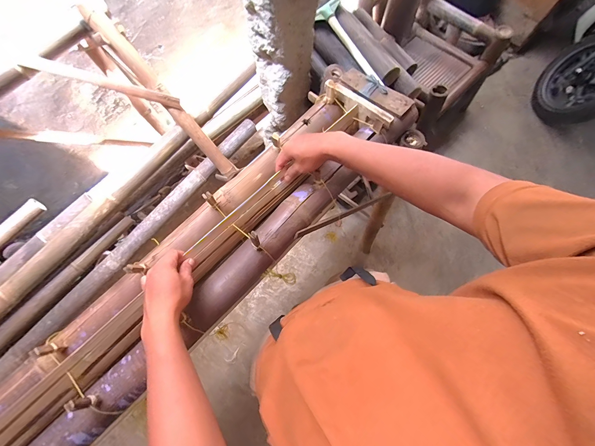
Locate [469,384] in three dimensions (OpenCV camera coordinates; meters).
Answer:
(0.123, 0.115, 0.201)

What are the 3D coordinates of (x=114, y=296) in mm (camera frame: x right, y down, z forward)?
(-351, 141, 543)

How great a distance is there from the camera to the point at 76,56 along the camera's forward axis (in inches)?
39.81

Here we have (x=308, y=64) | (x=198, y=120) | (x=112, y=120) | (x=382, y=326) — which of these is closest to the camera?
(x=382, y=326)

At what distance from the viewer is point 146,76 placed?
2.856 feet

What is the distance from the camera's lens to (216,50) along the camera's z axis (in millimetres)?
1500

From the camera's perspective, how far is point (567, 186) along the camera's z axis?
6.580 ft

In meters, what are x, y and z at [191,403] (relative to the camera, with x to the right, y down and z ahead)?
(-0.134, 0.229, 0.357)

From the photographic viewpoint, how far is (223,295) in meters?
0.537

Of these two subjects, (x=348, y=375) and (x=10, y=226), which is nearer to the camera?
(x=348, y=375)

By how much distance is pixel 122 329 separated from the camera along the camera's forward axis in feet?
1.719

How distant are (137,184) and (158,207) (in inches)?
4.39

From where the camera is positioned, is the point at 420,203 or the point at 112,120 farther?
the point at 112,120

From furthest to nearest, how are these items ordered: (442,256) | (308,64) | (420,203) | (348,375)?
(442,256)
(308,64)
(420,203)
(348,375)

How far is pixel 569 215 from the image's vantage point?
0.869ft

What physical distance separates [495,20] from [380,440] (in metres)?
2.763

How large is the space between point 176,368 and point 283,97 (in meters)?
0.828

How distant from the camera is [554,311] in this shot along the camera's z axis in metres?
0.210

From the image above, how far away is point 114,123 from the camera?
1.329m

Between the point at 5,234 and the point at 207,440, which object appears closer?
the point at 207,440

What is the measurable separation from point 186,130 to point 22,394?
81.2cm

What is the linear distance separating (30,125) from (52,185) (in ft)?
1.100

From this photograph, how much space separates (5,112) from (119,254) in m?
0.615
